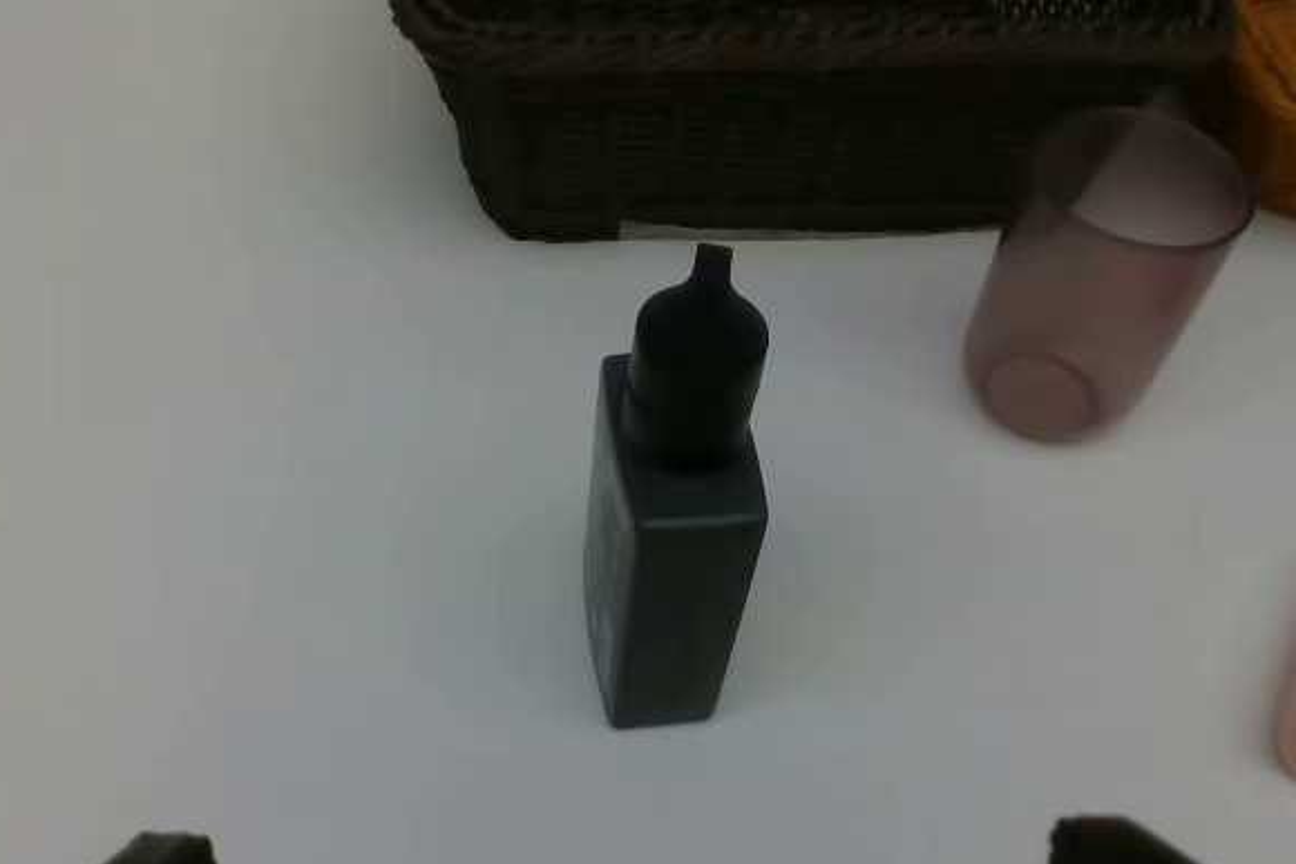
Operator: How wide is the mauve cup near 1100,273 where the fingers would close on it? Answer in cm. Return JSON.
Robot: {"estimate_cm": 7}
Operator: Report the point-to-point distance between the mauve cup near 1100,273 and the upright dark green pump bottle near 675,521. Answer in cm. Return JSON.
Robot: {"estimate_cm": 19}
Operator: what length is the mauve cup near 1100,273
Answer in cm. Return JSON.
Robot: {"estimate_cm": 12}
